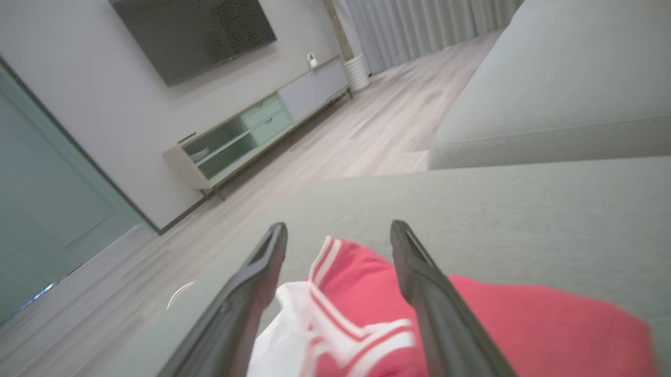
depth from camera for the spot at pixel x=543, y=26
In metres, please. around 0.702 metres
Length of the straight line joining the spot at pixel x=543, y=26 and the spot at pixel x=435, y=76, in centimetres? around 170.7 centimetres
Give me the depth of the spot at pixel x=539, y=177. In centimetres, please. around 24.7 centimetres
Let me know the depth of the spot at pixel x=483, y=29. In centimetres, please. around 279.9 centimetres
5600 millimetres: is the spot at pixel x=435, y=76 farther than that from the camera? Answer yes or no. no
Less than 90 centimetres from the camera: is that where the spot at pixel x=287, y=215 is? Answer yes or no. yes
